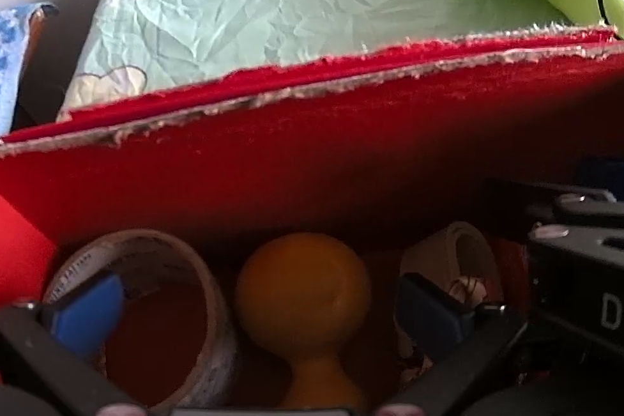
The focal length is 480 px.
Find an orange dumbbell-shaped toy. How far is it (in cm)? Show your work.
Position in the image: (304, 289)
Edge pixels: (240, 321), (363, 321)
Size in pixels = 363 - 240 = 123 px
True size ≈ 4.9 cm
Depth = focal length * true size / size in pixels = 480 * 4.9 / 123 = 19.1 cm
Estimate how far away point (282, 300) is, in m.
0.18
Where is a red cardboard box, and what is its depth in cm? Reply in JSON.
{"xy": [375, 151], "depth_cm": 15.9}
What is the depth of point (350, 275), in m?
0.18
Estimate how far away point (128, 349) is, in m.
0.22
